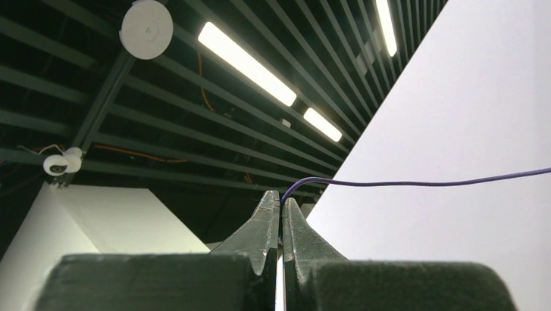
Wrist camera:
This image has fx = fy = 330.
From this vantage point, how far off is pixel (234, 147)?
Approx. 243.8 centimeters
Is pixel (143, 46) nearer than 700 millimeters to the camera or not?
No
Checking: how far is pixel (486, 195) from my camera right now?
Approx. 62.8 centimeters
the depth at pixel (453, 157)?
Approx. 66.4 centimeters
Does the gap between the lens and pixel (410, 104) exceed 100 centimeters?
No
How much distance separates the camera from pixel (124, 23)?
Approx. 121.7 centimeters
